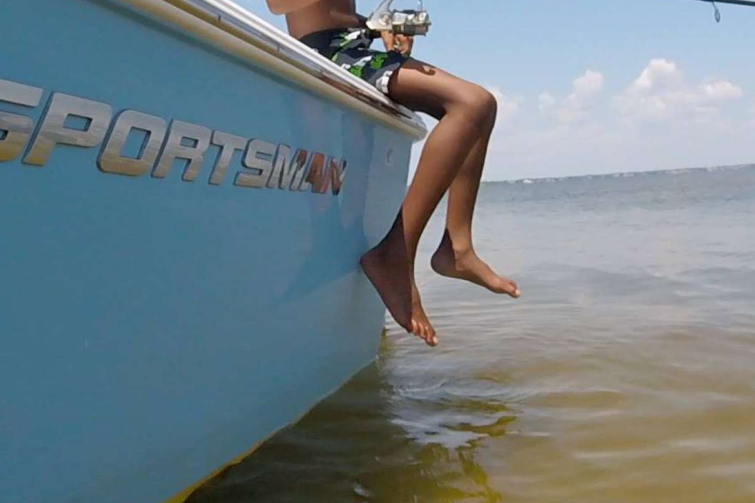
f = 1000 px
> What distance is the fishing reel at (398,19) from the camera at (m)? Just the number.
1.97
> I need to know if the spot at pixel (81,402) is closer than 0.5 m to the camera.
no
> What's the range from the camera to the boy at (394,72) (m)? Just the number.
1.98
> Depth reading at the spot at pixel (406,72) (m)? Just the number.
1.97
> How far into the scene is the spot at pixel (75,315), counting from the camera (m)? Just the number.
1.21
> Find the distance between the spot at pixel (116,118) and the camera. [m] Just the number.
1.23
